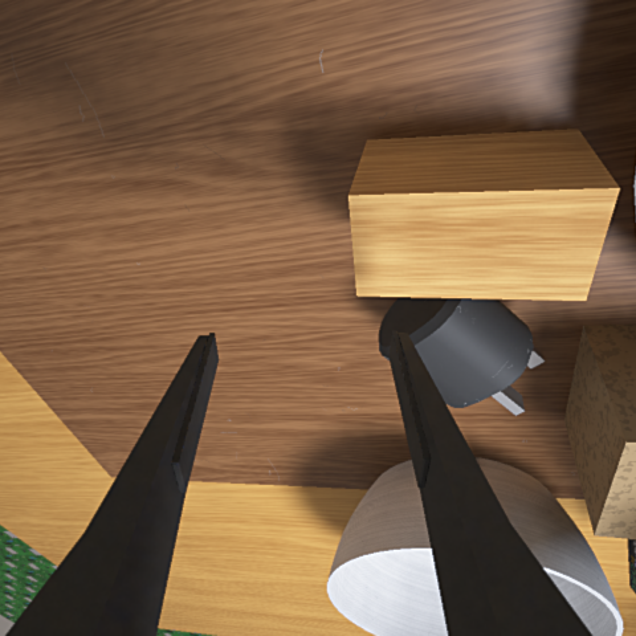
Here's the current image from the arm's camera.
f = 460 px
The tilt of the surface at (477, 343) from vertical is 61°.
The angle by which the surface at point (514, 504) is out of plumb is 16°.
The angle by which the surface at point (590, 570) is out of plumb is 7°.
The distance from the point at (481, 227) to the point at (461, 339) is 4.7 centimeters.
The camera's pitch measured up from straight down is 41°.
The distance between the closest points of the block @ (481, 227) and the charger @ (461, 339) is 0.9 centimeters.
